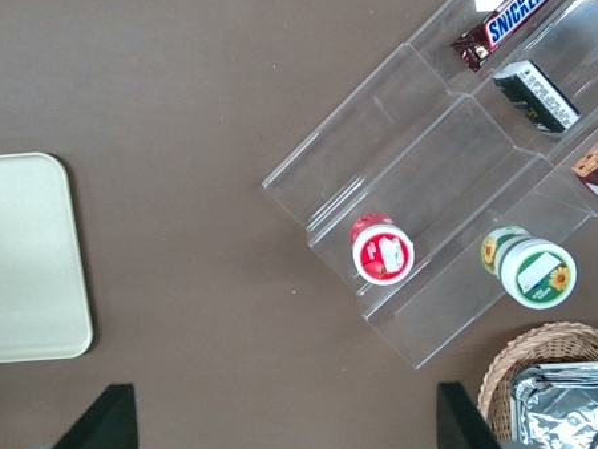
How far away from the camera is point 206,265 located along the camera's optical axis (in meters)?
0.632

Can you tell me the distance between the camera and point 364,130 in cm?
58.8

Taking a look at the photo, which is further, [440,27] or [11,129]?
[11,129]

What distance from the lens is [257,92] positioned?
586 mm

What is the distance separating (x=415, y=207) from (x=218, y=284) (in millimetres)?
249

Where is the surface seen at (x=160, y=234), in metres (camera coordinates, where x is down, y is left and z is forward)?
(0.011, 0.163, 0.628)

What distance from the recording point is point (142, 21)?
577 millimetres

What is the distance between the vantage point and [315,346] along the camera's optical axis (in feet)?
2.108

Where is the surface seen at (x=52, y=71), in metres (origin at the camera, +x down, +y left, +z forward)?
(-0.171, 0.273, 0.596)

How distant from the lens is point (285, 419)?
2.183 ft

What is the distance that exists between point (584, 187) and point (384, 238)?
23.0 cm

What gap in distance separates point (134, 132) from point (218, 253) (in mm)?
168

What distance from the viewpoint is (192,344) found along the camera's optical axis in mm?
654

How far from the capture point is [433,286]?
1.913 ft

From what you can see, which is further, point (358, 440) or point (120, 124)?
point (358, 440)

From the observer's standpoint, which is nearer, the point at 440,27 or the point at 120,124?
the point at 440,27

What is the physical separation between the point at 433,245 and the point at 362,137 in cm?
14.9

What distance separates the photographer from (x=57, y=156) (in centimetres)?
61.7

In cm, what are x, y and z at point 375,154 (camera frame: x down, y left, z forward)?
(-7.9, -8.7, 59.3)

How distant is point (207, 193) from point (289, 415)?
0.292 meters

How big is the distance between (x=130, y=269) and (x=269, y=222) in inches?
6.92
